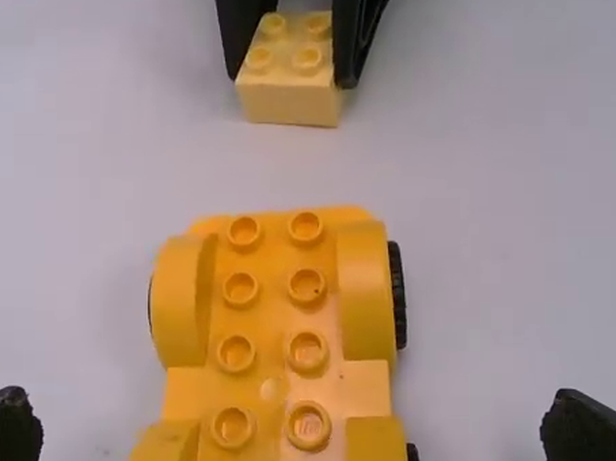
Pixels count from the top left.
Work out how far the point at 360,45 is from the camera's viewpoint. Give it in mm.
167 mm.
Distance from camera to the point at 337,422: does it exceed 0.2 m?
No.
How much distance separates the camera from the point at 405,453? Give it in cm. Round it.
10 cm.
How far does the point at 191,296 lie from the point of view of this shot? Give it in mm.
121 mm.
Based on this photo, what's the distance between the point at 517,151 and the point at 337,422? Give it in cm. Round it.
10 cm.
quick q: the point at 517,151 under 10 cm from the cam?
No.
